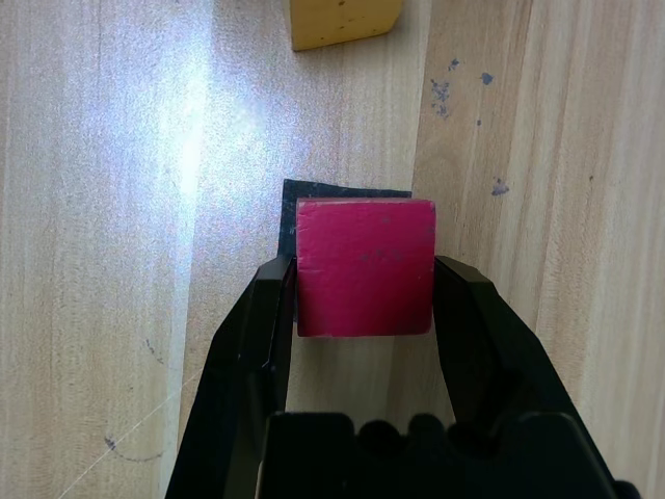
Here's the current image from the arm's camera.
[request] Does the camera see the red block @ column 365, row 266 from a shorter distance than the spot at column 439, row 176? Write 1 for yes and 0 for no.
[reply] 1
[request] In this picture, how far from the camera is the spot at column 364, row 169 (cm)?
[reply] 15.5
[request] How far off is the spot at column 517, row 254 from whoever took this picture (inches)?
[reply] 6.3
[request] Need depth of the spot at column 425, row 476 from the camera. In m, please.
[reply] 0.052
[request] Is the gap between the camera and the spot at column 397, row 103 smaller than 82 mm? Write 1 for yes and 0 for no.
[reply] 0
